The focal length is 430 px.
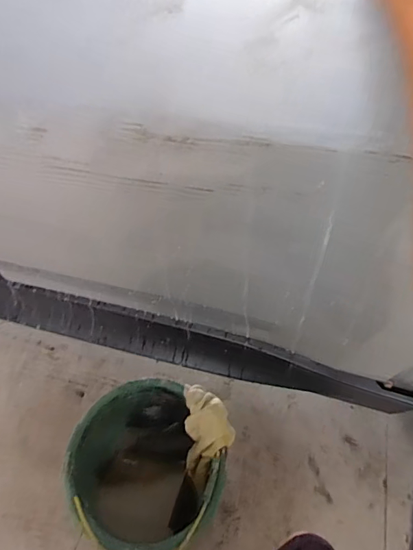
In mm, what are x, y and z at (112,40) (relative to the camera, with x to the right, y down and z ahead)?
(-84, -211, 389)

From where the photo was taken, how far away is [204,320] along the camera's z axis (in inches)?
27.71

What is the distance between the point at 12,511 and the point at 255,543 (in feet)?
1.636

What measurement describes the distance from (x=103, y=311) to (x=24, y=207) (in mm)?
240

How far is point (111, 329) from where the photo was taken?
77.6 centimetres

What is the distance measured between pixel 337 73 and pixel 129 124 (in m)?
0.202

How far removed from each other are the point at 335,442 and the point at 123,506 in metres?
0.484

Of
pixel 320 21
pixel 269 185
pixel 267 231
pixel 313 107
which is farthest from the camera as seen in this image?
pixel 267 231

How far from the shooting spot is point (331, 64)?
344 mm

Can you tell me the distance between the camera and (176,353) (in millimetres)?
759

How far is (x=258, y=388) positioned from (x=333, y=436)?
0.207m

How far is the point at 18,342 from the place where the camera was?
1157 millimetres

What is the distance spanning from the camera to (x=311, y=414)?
1046 millimetres

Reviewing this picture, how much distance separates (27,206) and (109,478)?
1.818 ft

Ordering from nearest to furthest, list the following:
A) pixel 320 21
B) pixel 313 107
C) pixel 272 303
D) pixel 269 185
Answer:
pixel 320 21 < pixel 313 107 < pixel 269 185 < pixel 272 303

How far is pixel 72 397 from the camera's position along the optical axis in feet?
3.488

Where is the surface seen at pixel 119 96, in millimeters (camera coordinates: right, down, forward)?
(-84, -173, 421)

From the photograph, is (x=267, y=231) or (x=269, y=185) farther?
(x=267, y=231)

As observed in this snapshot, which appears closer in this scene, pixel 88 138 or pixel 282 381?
pixel 88 138

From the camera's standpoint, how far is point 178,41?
371 mm

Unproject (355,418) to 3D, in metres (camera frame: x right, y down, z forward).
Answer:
(0.354, 0.341, 1.023)

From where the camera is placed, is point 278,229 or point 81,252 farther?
point 81,252

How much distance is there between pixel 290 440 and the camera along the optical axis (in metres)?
1.009
